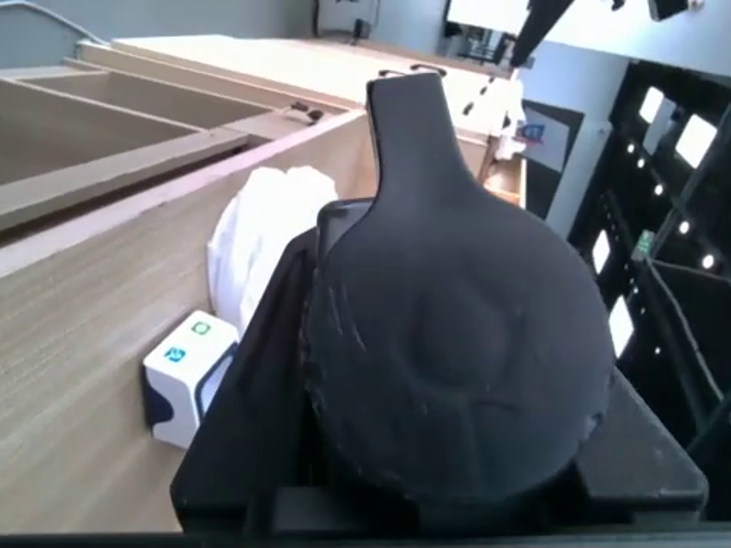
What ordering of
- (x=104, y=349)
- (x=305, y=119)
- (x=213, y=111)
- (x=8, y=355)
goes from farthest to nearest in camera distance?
(x=213, y=111), (x=305, y=119), (x=104, y=349), (x=8, y=355)

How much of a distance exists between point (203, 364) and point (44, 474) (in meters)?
0.15

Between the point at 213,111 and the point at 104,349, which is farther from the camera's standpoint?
the point at 213,111

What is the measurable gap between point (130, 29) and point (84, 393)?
3.873ft

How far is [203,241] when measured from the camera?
20.23 inches

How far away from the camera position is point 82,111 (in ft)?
2.66

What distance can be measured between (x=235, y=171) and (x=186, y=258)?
106 millimetres

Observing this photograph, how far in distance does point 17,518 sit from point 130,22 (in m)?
1.25

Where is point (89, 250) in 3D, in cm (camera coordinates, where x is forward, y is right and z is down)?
(35.7, -20.2, -1.7)

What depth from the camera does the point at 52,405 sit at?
0.37m

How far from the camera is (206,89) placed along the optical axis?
106.4 centimetres

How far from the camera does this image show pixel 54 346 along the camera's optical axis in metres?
0.35

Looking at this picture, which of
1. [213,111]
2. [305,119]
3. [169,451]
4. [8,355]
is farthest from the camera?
[213,111]

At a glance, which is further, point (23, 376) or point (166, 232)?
point (166, 232)

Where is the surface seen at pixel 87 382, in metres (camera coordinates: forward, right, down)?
(0.407, -0.231, 0.091)

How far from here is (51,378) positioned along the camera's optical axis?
1.191 ft

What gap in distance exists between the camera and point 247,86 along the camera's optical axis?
1038 millimetres

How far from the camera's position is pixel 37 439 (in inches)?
14.57

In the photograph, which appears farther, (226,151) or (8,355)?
(226,151)

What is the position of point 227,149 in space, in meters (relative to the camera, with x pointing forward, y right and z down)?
(0.665, -0.186, -0.167)

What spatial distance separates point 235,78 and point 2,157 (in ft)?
1.54

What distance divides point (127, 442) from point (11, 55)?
877mm

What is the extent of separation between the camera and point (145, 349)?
1.562 feet
